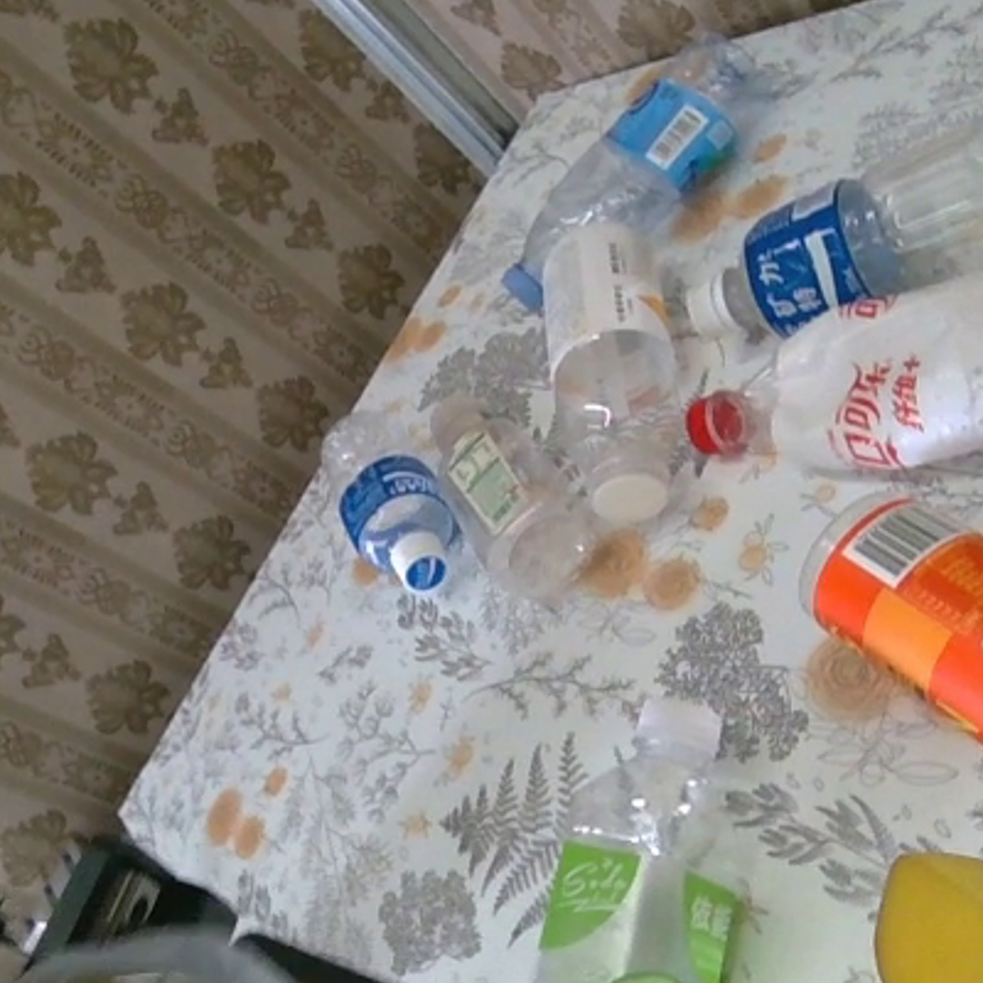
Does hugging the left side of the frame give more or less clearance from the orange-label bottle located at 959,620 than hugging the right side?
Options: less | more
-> more
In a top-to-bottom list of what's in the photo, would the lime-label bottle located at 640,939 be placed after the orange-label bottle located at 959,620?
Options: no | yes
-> yes
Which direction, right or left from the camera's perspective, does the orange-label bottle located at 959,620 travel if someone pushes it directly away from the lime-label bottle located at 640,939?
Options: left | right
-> right
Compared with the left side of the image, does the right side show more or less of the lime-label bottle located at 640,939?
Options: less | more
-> more
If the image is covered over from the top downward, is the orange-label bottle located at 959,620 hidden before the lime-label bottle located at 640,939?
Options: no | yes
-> yes
